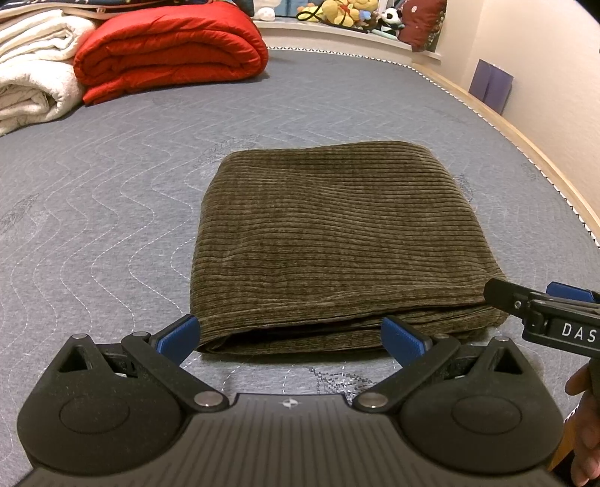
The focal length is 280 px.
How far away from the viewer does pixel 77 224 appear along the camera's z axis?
0.27 m

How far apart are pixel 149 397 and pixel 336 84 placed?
2.840ft

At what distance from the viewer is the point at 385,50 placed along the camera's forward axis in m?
1.15

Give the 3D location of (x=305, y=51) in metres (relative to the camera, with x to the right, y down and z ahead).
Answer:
(0.041, -1.013, 1.110)

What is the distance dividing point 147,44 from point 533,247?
3.311ft

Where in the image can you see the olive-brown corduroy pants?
(337, 239)

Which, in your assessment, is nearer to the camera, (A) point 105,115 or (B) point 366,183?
(B) point 366,183

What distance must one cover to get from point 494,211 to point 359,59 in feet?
3.86

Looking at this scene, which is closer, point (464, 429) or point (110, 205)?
point (464, 429)

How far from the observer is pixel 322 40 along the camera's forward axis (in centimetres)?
108.4

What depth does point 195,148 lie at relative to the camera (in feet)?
1.31

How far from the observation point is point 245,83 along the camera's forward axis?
67.4cm

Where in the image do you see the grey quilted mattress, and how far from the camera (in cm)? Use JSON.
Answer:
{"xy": [112, 209], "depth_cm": 29.4}

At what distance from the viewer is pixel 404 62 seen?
120.5cm

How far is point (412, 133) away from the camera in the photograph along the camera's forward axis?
0.51 metres

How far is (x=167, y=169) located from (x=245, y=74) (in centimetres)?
52.9

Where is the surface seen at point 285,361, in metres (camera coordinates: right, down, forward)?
(-0.009, 0.080, 0.202)

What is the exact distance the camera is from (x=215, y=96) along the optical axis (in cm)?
58.4

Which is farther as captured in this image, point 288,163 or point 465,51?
point 465,51
